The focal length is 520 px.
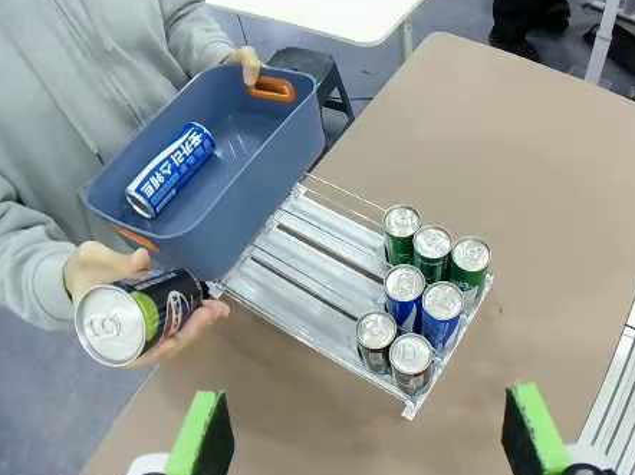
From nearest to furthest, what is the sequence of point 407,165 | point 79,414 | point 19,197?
point 19,197 < point 407,165 < point 79,414

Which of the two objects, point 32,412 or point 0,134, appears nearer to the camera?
point 0,134

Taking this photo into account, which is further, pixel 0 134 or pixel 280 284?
pixel 280 284

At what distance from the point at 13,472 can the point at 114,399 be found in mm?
542

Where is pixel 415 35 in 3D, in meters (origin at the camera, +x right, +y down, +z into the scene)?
(0.494, -1.050, 2.500)

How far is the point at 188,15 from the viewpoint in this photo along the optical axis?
0.804 m

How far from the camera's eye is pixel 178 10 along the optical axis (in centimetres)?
79.6

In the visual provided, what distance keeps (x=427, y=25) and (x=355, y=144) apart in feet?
6.293

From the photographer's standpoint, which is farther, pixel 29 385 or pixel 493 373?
pixel 29 385

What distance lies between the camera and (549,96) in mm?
946

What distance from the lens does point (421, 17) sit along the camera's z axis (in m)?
2.568

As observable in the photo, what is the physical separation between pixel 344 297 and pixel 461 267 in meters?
0.216

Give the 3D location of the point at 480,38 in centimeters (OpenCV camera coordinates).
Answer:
(82.2, -103.2, 242.8)

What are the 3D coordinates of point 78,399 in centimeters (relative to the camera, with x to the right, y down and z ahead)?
(-89.7, 59.4, 171.7)

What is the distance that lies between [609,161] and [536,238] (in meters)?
0.241

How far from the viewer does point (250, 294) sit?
32.04 inches

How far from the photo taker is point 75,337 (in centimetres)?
186.2

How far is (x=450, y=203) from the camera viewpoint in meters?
0.850

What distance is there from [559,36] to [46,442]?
300.1 cm

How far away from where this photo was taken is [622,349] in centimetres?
79.6

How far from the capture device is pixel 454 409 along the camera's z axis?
67.5 cm

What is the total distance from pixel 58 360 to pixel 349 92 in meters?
1.714

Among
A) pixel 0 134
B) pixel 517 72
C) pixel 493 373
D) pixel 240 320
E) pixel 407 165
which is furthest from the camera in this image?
pixel 517 72
